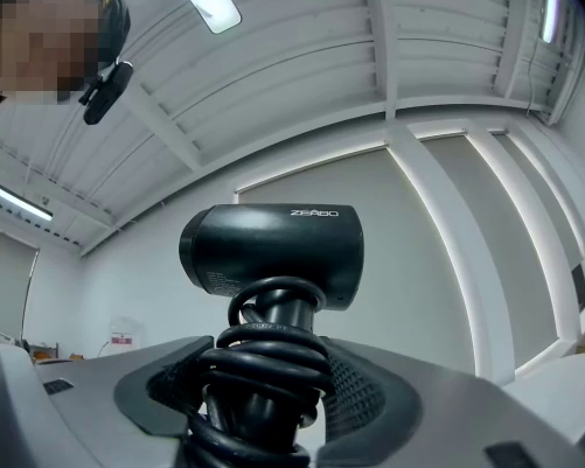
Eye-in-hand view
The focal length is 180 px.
### camera to point [187, 210] distance pls
Answer in feet.
~5.7ft

### How much is the distance from point [294, 160] to point [258, 368]? Answer in feet.
~6.0ft

### Checking: how far is point [258, 368] from my camera right now? Answer in feet.
~0.2ft

### please estimate depth for point [364, 139]
Answer in feet.
~5.3ft

### farther from camera: point [294, 160] than point [356, 337]?
yes

### What depth would a depth sensor at the camera report for point [266, 174]? Answer in feet.
~5.8ft

### Depth to point [99, 222], please. Answer in feet.
~5.7ft

